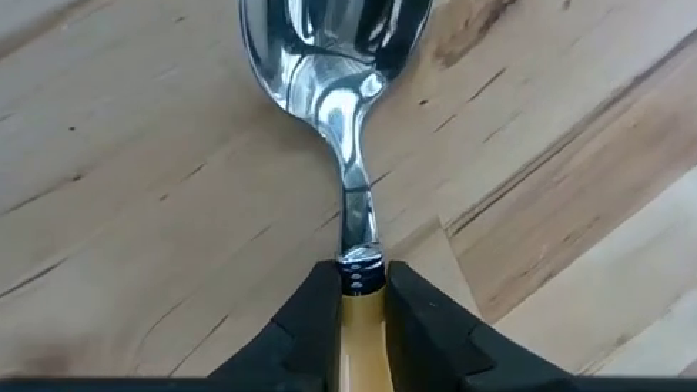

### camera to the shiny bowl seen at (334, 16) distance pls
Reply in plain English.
It's 72 millimeters away.

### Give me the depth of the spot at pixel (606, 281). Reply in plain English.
It's about 123 millimeters away.

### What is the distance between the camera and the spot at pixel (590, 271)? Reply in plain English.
That's 120 millimeters.

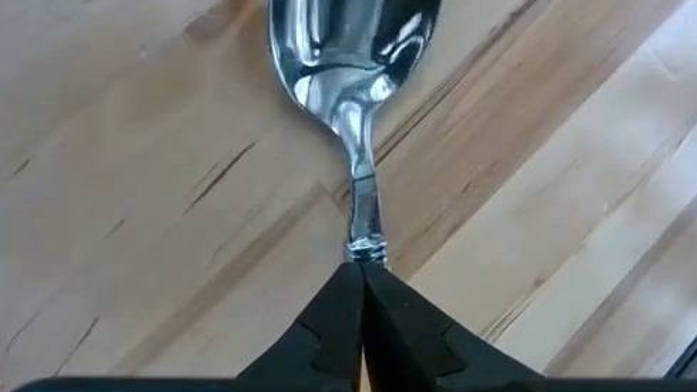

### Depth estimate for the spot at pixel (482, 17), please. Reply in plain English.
That's 122 millimeters.

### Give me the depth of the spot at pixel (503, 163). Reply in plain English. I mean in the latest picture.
Around 142 millimeters.

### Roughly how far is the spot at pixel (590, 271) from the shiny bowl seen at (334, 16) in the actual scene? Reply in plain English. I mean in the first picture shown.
Around 92 millimeters.

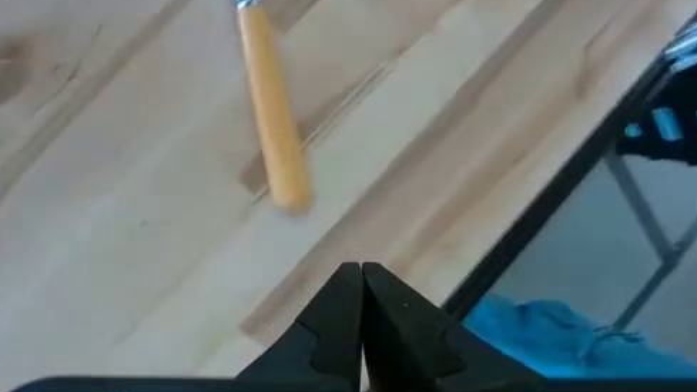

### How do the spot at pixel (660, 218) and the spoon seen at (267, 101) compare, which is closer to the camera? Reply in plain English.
The spoon seen at (267, 101), it seems.

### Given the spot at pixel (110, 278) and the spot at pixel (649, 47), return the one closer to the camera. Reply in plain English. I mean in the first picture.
Going with the spot at pixel (110, 278).

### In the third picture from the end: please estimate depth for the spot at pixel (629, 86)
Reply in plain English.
About 105 millimeters.

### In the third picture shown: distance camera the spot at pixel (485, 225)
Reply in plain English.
Somewhere near 297 millimeters.

